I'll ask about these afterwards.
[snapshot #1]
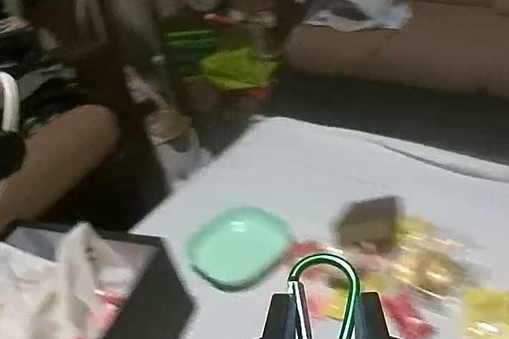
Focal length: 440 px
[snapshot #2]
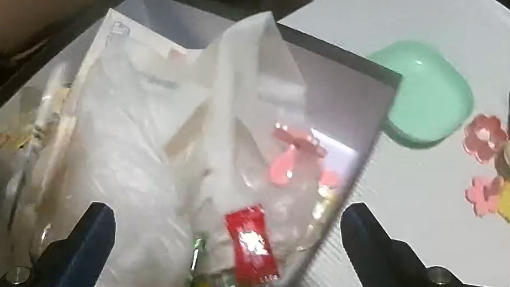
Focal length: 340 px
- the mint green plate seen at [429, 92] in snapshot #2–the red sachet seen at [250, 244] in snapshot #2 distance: 28.8 cm
